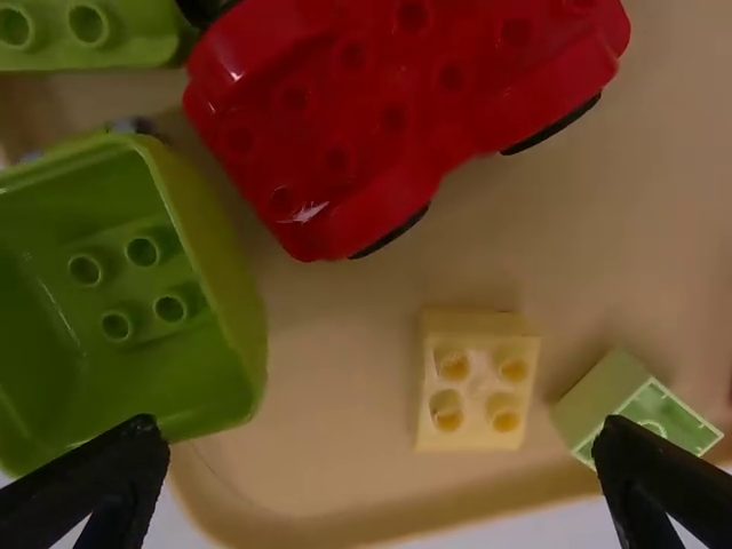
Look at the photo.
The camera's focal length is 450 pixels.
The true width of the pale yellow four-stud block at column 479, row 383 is 33 mm.
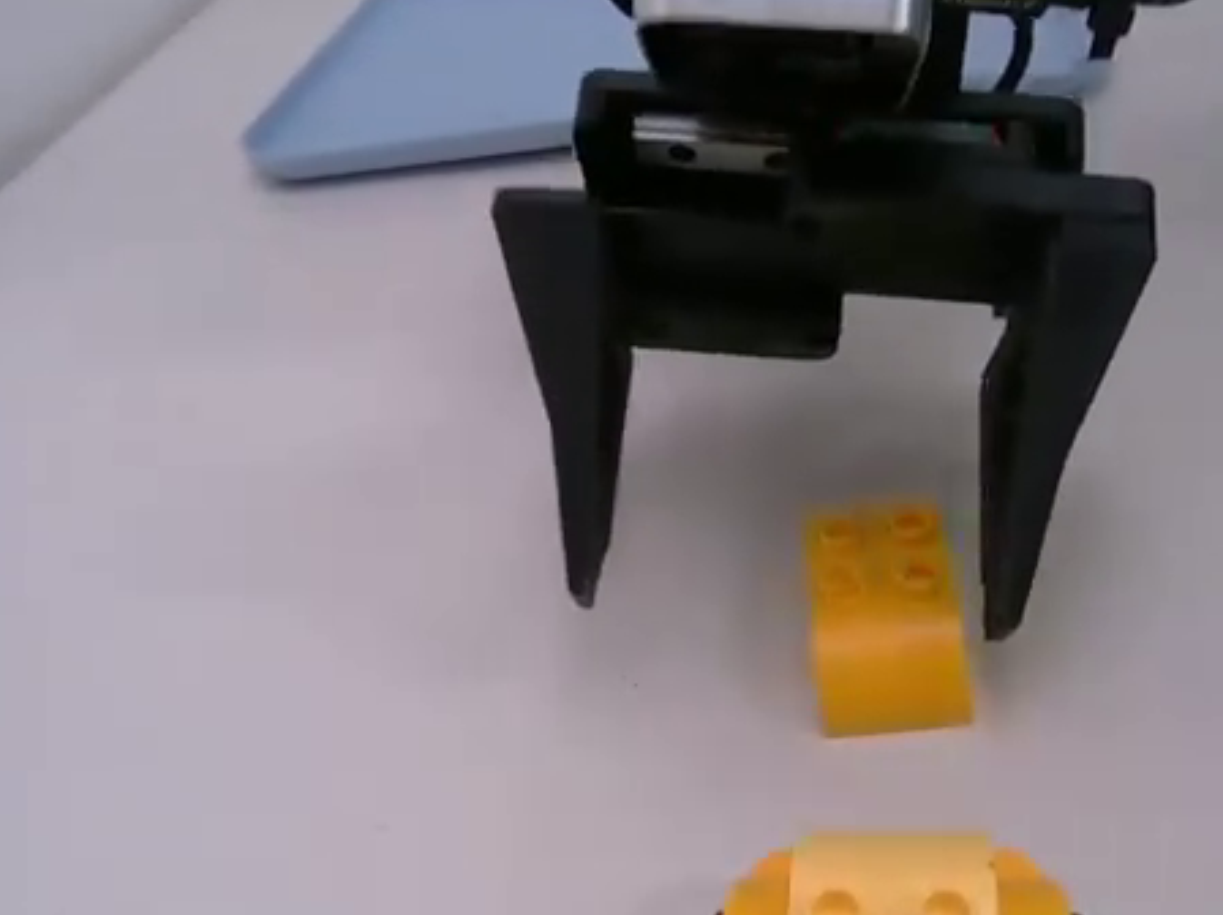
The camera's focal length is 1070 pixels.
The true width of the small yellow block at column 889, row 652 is 31 mm.
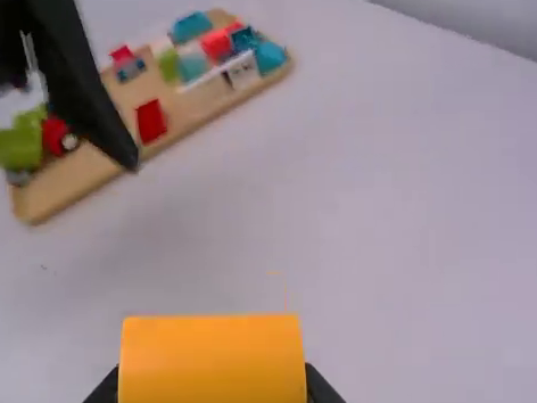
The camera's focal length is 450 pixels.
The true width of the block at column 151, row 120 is 34 mm.
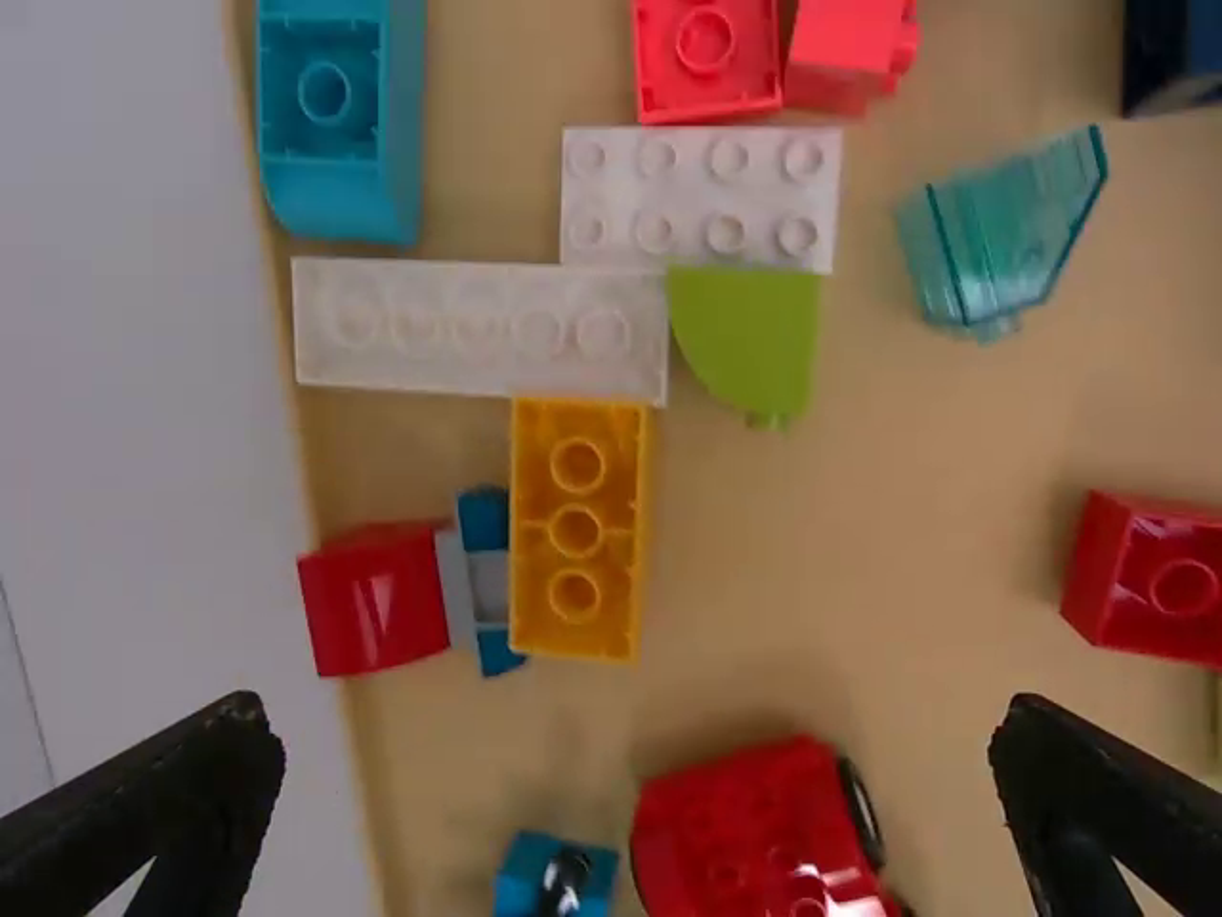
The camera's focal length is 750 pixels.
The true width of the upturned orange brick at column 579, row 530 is 33 mm.
